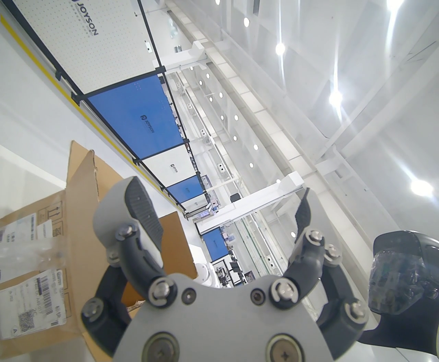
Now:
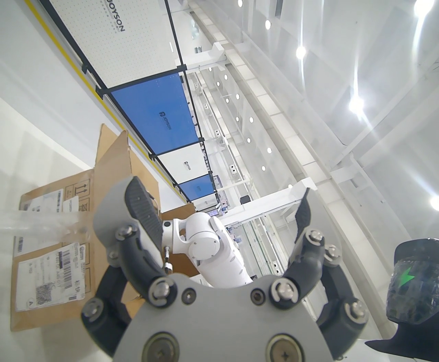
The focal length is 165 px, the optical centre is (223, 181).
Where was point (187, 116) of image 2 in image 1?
[170, 118]
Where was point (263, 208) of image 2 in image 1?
[254, 204]
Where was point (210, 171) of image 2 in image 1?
[197, 172]
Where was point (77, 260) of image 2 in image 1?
[55, 285]
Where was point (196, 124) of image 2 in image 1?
[180, 126]
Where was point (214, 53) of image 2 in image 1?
[195, 52]
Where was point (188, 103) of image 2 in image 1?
[171, 103]
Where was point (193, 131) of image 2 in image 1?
[177, 132]
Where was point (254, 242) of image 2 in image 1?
[247, 239]
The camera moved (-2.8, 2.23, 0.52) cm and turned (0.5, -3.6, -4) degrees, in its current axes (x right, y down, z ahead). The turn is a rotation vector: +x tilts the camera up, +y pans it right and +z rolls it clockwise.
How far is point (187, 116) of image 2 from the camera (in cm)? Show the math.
In image 1: (170, 118)
Lens distortion: small
With the camera's turn undone = (170, 118) rotated by (-0.5, 3.6, 4) degrees = (186, 118)
Shift in y = 118 - 116 = 2 px, too small to triangulate
Depth ≈ 274.6 cm
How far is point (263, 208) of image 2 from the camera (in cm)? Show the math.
In image 1: (254, 204)
Lens distortion: small
With the camera's turn undone = (254, 204) rotated by (-0.5, 3.6, 4) degrees = (263, 208)
Shift in x = 263 - 263 = 0 px, too small to triangulate
Depth ≈ 581.7 cm
